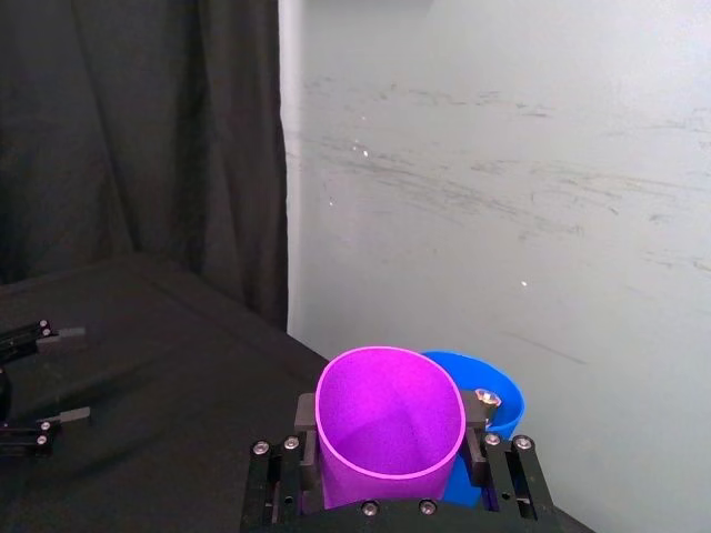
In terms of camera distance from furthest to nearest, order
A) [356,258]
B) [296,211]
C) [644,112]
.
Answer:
1. [296,211]
2. [356,258]
3. [644,112]

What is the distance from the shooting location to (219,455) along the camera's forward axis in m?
0.40

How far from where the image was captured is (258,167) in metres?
0.86

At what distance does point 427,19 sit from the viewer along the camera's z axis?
0.63 meters

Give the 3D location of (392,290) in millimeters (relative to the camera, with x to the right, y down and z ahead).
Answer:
(73, 44, 837)

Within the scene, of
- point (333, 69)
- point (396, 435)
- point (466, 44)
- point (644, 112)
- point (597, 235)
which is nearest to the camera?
point (396, 435)

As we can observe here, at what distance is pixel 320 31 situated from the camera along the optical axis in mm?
766

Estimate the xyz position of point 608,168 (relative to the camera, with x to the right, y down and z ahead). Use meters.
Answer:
(0.307, -0.120, 0.526)

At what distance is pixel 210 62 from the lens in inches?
29.67

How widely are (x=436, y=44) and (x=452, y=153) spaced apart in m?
0.16

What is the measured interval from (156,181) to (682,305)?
815mm

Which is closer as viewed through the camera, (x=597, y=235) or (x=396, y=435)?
(x=396, y=435)

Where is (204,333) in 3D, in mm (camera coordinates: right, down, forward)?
(-199, 88, 580)

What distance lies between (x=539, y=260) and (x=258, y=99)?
56.8 centimetres

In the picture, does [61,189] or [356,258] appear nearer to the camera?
[61,189]

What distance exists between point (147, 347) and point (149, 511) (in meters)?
0.24

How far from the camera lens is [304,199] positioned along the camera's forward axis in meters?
0.93

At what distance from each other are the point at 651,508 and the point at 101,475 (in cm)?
70.3

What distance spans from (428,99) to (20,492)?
0.66 m

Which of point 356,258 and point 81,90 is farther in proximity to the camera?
point 356,258

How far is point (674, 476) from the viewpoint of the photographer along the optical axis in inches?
22.91

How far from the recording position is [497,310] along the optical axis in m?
0.69

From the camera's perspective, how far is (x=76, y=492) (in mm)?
362
